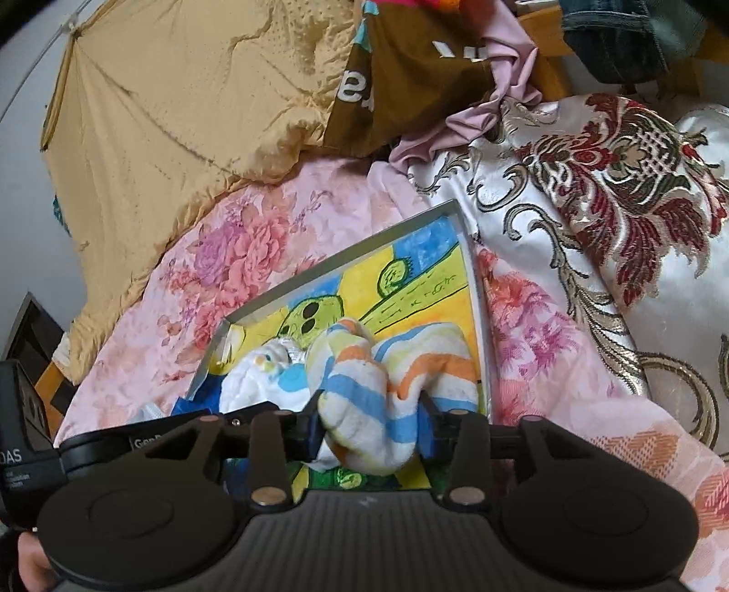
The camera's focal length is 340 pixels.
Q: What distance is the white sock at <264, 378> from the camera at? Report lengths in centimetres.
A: 21 cm
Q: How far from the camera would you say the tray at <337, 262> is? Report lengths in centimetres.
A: 36 cm
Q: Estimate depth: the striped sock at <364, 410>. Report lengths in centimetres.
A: 12 cm
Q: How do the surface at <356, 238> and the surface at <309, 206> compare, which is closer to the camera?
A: the surface at <356, 238>
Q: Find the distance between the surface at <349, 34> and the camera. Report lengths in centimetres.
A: 44 cm
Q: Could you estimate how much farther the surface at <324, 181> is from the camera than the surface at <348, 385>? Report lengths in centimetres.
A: 41 cm
